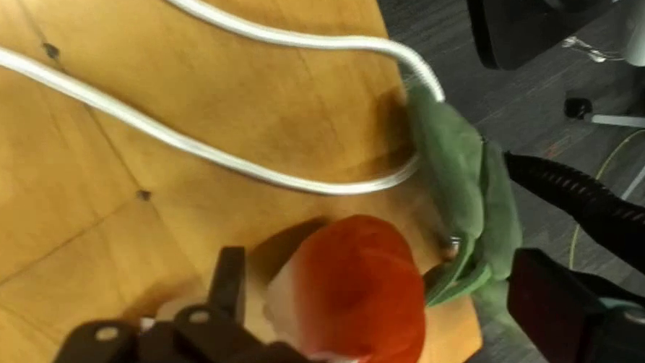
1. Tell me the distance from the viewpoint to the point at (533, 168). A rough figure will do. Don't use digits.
One hundred sixty-four centimetres
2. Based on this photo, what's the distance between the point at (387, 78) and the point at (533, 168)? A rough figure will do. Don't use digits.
One hundred forty-eight centimetres
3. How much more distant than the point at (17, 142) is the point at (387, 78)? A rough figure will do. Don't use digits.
Eight centimetres
